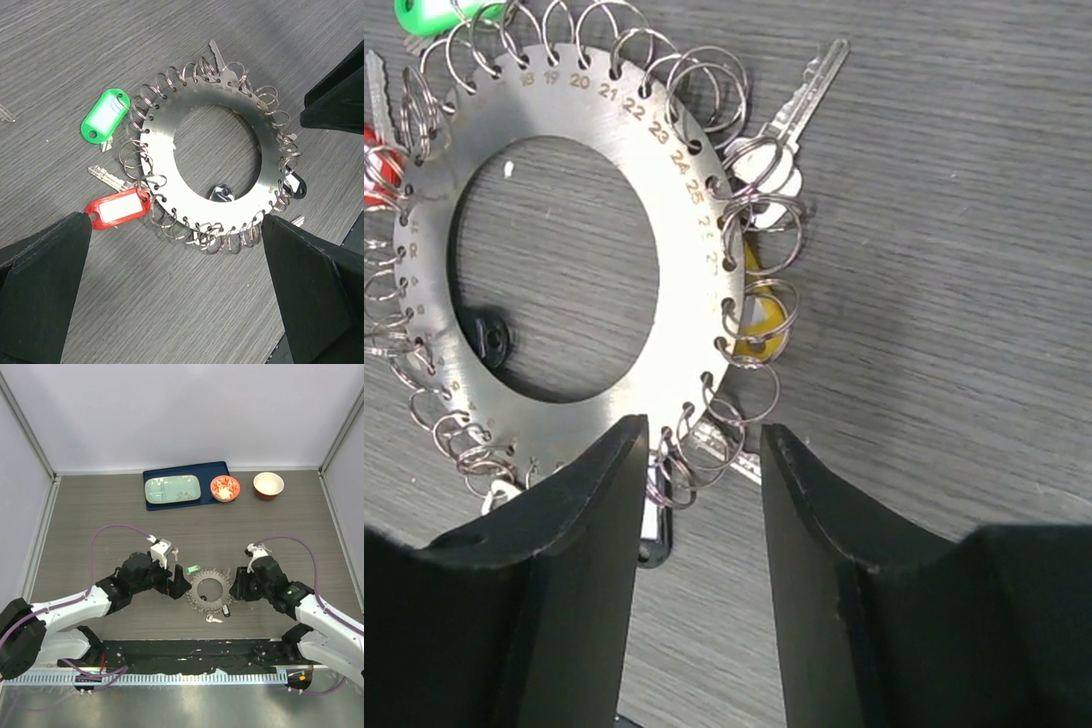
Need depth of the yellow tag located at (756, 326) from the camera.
roughly 17.6cm
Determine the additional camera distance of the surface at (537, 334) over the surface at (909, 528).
roughly 12.4cm
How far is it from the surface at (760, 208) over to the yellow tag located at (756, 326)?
roughly 3.4cm
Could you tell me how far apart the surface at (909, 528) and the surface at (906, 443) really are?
roughly 9.2cm
